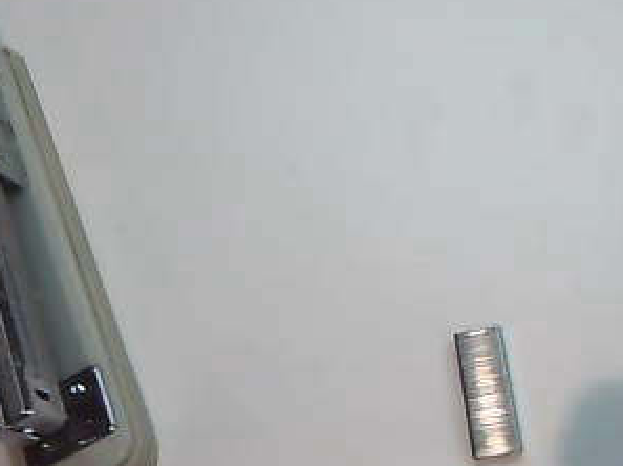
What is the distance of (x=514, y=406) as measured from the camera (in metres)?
0.25

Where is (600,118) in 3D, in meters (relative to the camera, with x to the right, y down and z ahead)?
(0.085, -0.034, 0.274)

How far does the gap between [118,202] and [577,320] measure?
0.492 feet

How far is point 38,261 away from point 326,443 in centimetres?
10.3

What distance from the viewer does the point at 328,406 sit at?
0.27 m

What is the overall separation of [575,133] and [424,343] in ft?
0.25

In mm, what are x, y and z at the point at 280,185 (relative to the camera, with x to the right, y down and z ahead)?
(-10, -15, 299)

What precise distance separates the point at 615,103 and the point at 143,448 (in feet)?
0.55

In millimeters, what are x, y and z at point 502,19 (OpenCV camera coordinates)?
(60, -67, 295)

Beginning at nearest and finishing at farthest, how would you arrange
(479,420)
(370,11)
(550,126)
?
(479,420)
(550,126)
(370,11)

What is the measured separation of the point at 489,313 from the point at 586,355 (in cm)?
2.9

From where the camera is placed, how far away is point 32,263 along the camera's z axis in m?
0.30

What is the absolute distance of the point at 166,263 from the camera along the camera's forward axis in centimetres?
30.2

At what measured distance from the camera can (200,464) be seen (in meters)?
0.28

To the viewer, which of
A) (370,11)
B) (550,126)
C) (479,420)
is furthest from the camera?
(370,11)

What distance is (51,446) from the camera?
11.03 inches

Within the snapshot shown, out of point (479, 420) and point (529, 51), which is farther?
point (529, 51)

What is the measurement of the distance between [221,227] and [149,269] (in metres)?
0.03

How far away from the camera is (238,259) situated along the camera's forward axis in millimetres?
294

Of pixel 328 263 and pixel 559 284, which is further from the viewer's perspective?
pixel 328 263

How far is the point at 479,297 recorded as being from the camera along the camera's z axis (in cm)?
26.7

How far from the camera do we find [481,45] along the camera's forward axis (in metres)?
0.29

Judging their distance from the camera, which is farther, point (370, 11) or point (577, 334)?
point (370, 11)
